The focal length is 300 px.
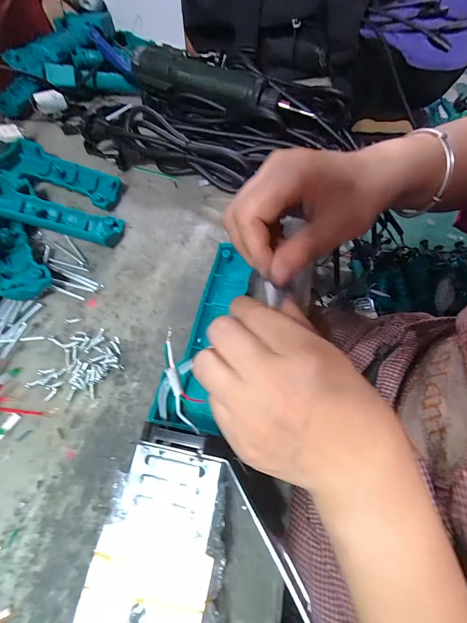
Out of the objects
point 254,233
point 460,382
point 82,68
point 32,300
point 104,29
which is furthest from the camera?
point 104,29

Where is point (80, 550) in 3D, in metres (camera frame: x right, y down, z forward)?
(-0.099, 0.153, 0.199)

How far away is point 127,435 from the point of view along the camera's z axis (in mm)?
231

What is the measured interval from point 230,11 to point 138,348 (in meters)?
0.505

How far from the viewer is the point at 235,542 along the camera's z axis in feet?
0.651

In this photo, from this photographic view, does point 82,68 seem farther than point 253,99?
Yes

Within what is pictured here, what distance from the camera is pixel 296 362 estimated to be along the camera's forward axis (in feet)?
0.453

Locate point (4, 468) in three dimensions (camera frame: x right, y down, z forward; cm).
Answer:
(-16.7, 11.3, 22.3)

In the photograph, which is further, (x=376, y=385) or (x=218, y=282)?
(x=376, y=385)

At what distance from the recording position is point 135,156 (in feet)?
1.209

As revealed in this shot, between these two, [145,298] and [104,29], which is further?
[104,29]

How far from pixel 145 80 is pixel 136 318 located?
0.335 m

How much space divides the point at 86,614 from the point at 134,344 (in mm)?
168

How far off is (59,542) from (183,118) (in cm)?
46.3

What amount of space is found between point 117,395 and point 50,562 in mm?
107

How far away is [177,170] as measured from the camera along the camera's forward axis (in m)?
0.372

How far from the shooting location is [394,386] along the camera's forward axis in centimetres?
30.3

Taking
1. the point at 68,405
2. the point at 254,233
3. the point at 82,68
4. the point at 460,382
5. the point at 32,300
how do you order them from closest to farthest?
the point at 254,233 → the point at 460,382 → the point at 68,405 → the point at 32,300 → the point at 82,68

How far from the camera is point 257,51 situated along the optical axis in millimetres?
433

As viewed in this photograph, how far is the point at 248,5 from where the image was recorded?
0.425 metres

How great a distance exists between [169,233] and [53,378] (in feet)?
0.584

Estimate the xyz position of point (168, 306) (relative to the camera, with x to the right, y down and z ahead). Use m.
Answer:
(-0.062, -0.006, 0.284)

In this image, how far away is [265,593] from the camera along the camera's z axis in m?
0.186
